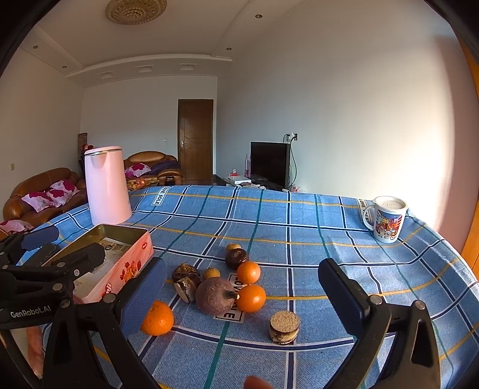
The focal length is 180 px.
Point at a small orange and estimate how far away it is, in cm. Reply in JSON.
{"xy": [248, 272], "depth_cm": 25.1}
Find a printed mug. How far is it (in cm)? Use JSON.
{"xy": [389, 211], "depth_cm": 31.7}
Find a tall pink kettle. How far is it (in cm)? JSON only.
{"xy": [108, 201], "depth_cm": 40.5}
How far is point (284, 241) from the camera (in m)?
0.38
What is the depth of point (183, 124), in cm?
397.7
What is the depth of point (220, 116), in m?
3.89
